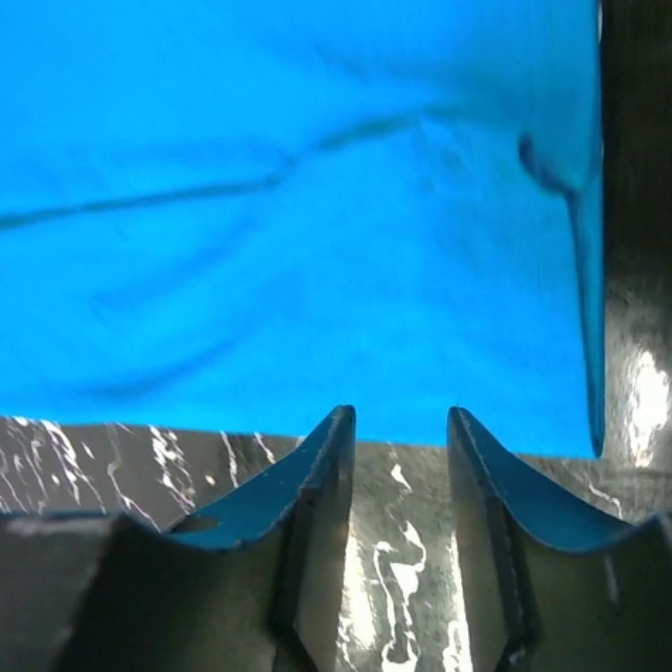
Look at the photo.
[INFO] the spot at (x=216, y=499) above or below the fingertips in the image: below
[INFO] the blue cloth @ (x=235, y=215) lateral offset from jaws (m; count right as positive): -0.067
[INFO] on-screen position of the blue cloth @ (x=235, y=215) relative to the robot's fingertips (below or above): above
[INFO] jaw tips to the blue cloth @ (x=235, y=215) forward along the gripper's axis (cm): 10.3
